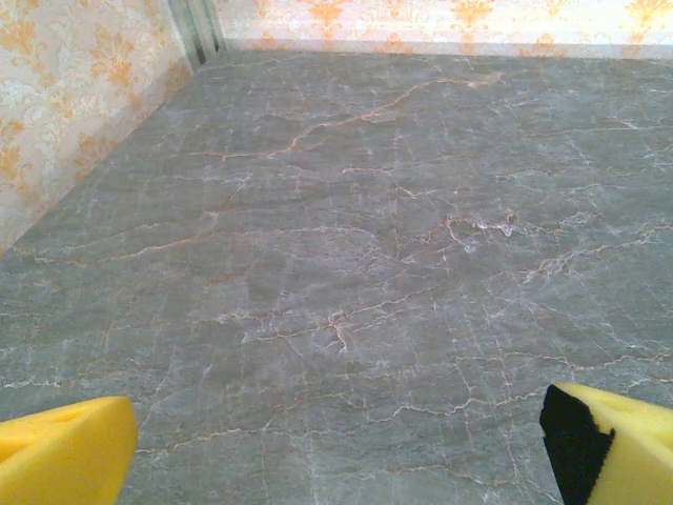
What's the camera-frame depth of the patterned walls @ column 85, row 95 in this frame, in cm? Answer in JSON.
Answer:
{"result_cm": 35.3}
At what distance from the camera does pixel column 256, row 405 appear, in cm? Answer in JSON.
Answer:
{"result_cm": 17.6}
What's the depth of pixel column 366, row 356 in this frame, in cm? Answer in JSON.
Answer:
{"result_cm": 18.6}
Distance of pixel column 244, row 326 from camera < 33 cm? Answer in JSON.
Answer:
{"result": true}
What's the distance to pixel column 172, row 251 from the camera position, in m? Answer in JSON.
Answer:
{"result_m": 0.244}
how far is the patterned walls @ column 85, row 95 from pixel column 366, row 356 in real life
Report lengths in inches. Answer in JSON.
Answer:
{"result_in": 13.2}
